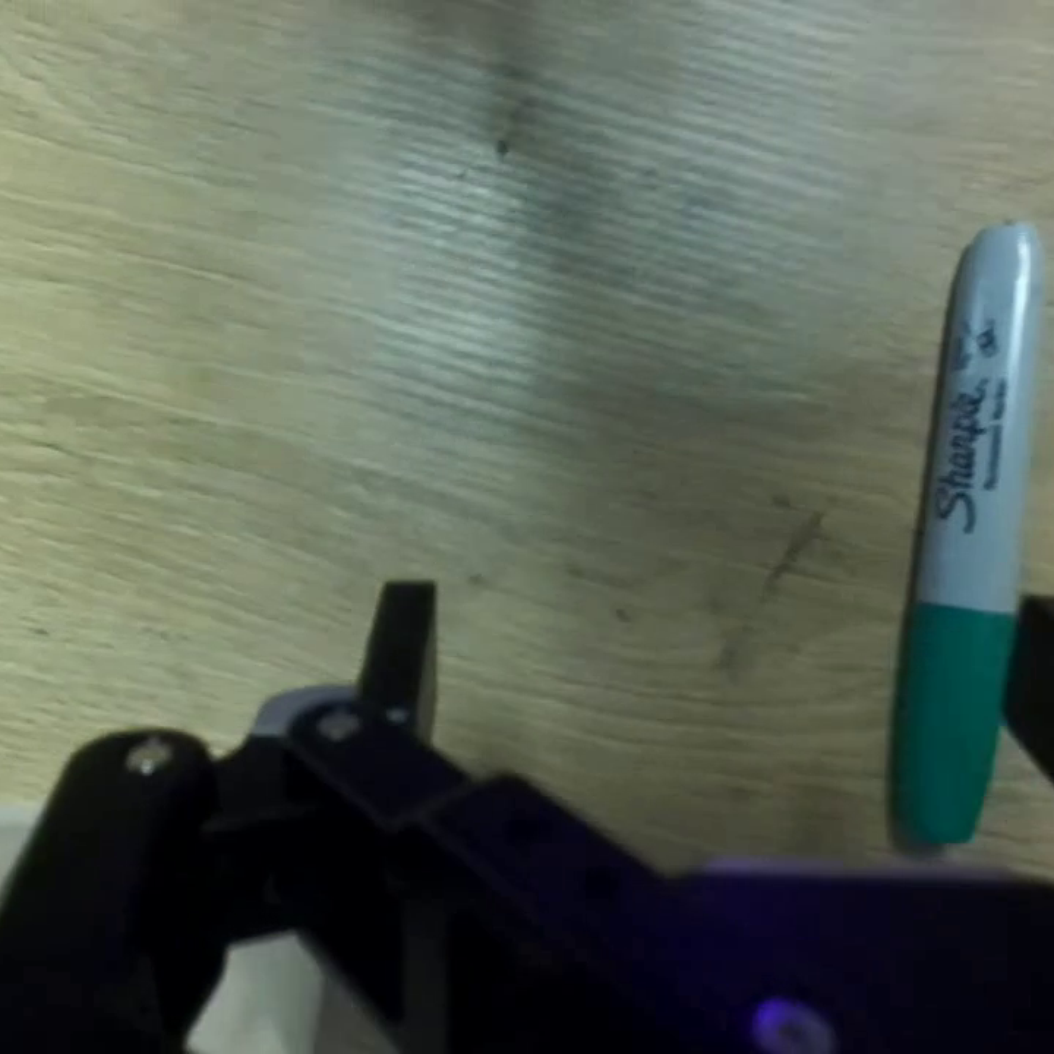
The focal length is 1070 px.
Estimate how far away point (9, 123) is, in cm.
26.1
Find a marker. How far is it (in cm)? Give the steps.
Pixel: (963, 609)
Opposite edges: (931, 843), (1013, 223)
Size in pixels = √((1013 − 931)² + (843 − 223)²) = 625 px
True size ≈ 13.7 cm
Distance = focal length × true size / size in pixels = 1070 × 13.7 / 625 = 23.5 cm
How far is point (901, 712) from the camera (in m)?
0.240
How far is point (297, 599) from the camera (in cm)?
25.5
